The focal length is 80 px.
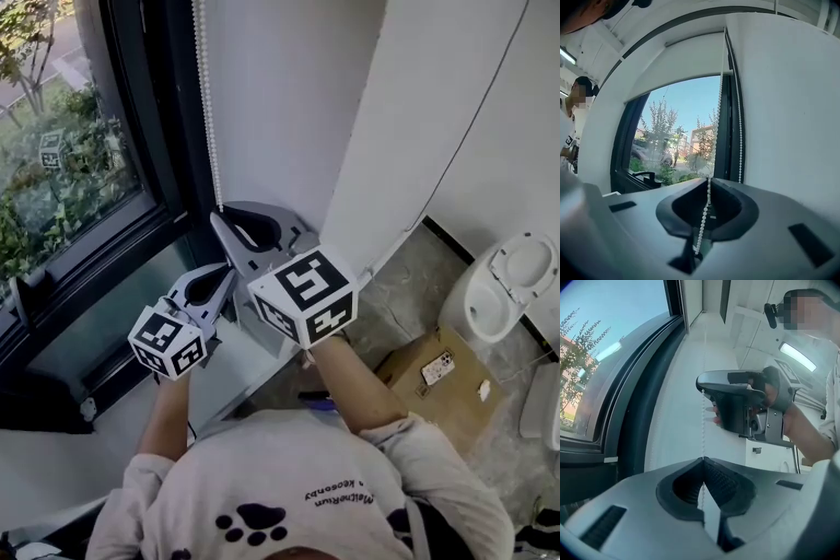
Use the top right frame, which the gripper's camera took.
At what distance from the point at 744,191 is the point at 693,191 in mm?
47

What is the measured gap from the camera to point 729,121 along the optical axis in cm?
26.9

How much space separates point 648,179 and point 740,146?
0.44 metres

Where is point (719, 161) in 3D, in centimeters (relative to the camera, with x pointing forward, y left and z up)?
(24.8, -6.0, -6.6)

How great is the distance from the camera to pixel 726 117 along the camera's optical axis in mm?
274

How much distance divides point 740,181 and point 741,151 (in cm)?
7.6

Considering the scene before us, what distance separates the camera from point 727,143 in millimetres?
254

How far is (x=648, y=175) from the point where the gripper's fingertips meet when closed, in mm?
397

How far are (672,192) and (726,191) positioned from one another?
1.91 inches

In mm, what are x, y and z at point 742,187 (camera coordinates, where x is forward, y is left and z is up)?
(67, -41, -46)

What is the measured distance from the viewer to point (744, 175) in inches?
7.07

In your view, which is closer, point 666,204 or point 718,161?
point 666,204

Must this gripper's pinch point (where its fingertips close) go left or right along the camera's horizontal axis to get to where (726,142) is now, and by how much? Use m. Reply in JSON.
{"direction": "right", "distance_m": 0.079}

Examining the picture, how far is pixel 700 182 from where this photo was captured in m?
0.09

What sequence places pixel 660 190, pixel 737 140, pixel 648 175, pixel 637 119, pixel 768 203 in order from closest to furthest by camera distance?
pixel 768 203
pixel 660 190
pixel 737 140
pixel 648 175
pixel 637 119

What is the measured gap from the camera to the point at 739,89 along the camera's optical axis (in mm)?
239

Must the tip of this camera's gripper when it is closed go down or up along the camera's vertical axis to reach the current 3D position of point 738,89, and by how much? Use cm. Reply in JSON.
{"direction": "up", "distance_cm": 22.7}

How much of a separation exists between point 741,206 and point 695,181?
0.06 meters

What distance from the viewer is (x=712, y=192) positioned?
89mm

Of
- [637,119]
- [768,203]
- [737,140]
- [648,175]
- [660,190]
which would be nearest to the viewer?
[768,203]

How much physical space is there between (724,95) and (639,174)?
1.610ft

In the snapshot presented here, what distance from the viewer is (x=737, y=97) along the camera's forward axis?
23.7 centimetres

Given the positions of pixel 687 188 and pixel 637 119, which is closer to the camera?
pixel 687 188

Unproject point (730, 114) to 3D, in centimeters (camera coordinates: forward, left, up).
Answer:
(27.4, -10.7, 9.2)

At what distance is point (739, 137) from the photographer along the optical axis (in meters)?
0.20

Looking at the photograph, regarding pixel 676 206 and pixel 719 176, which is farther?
pixel 719 176

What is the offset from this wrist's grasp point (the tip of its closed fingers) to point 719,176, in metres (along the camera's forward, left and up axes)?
(0.127, -0.052, -0.061)
